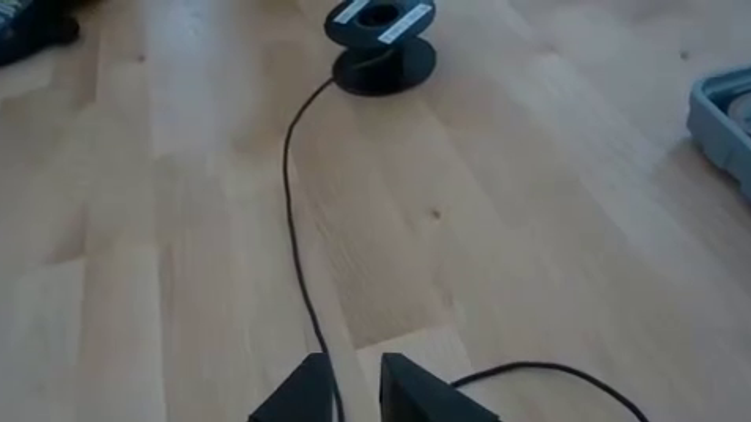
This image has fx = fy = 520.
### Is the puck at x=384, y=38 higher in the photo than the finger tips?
Yes

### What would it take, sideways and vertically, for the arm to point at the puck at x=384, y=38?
Right: 3.3 cm, up: 8.6 cm

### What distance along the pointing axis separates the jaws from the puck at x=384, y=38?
22.9 cm

